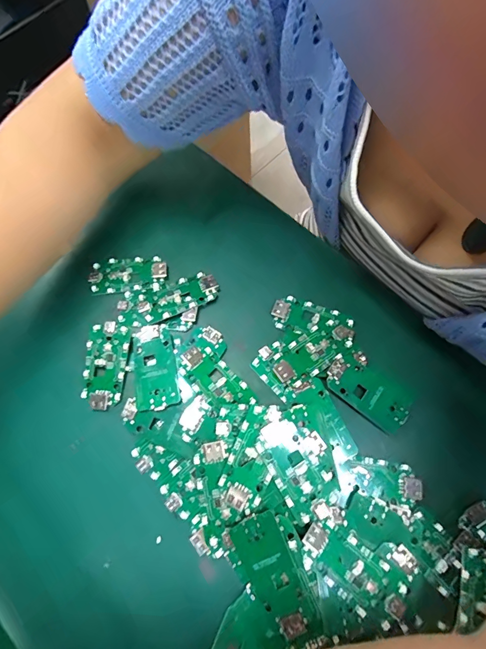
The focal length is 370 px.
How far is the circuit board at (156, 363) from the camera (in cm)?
27.2
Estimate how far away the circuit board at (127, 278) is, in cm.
30.5
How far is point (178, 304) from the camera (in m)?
0.290
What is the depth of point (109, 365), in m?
0.269
